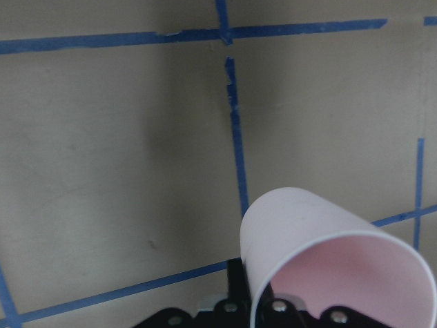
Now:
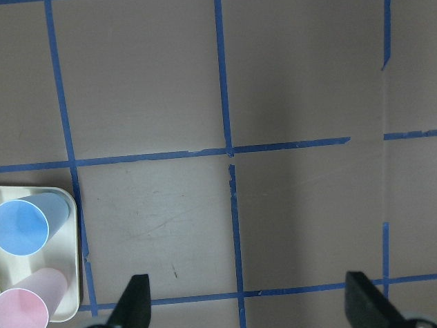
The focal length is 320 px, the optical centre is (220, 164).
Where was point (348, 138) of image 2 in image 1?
[385, 20]
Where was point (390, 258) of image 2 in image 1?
[422, 185]
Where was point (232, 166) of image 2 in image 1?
[231, 61]
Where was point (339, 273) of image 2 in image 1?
[367, 211]
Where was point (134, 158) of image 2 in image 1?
[59, 45]
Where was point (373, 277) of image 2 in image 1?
[404, 212]
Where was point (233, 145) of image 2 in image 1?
[231, 24]
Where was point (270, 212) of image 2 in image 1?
[285, 133]
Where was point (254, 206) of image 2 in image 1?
[263, 125]
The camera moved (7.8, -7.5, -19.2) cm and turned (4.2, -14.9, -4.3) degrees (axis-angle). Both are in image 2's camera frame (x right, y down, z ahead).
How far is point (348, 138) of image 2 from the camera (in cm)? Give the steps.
In image 1: (385, 20)
Lens distortion: small
Without the rotation = (385, 20) rotated by (-4.2, 14.9, 4.3) degrees = (514, 40)
Shift in x = 514 - 348 = 166 px
Pixels from centre = 514 - 220 = 294 px
Depth = (focal length * move right - pixels from centre * move ahead) / shift = (320 * 7.8 - 294 * (-19.2)) / 166 = (2496 - (-5644.8)) / 166 = 8140.8 / 166 = 49.0 cm
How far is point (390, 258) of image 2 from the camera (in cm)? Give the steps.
In image 1: (422, 185)
Lens distortion: small
Without the rotation = (422, 185) rotated by (-4.2, 14.9, 4.3) degrees = (564, 240)
Shift in x = 564 - 390 = 174 px
Pixels from centre = 564 - 220 = 344 px
Depth = (focal length * move right - pixels from centre * move ahead) / shift = (320 * 7.8 - 344 * (-19.2)) / 174 = (2496 - (-6604.8)) / 174 = 9100.8 / 174 = 52.3 cm
